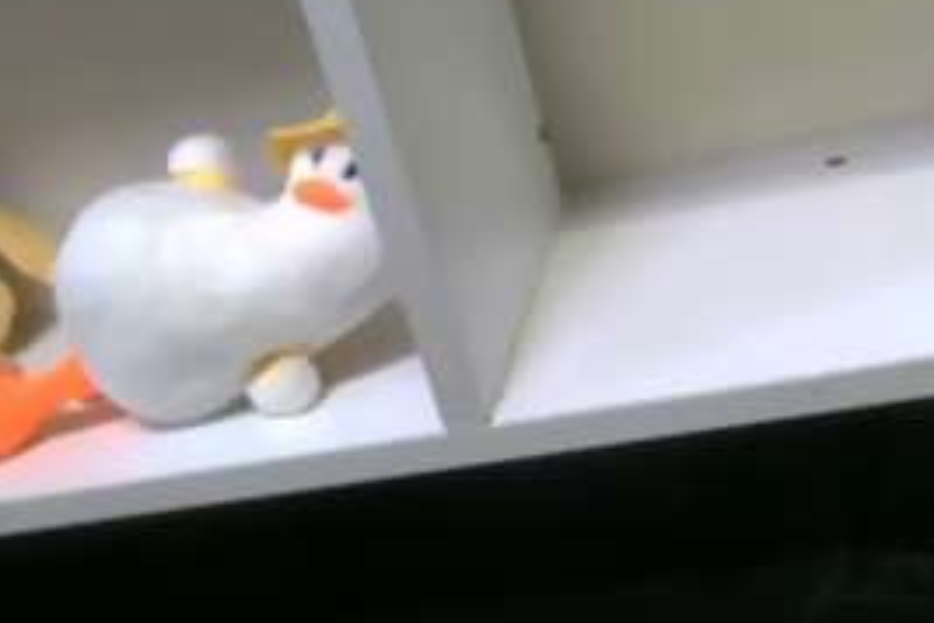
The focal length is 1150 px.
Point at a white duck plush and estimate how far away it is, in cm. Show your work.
Location: (215, 281)
Edges: (134, 188), (176, 422)
Apparent span = √((176 − 134)² + (422 − 188)²) = 238 px
True span ≈ 7.4 cm
Distance from the camera = focal length × true span ÷ apparent span = 1150 × 7.4 ÷ 238 = 35.8 cm
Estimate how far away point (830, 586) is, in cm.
36.1
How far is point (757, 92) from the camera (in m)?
0.48
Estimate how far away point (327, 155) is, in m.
0.35
